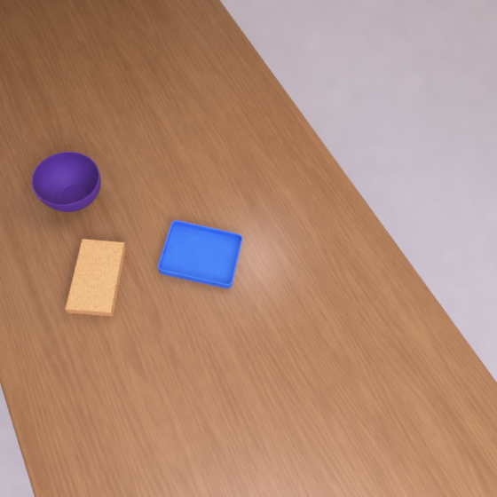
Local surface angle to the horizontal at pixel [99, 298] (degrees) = 0
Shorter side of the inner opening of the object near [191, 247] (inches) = 4
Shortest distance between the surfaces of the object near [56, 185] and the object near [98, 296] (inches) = 2
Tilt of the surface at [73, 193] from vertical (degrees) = 90
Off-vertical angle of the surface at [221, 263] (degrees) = 90
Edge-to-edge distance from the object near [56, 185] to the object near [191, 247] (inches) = 6
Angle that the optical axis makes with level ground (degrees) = 63
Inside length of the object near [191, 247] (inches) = 5
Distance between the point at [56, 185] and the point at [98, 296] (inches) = 10
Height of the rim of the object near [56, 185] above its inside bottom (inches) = 2
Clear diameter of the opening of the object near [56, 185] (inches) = 5
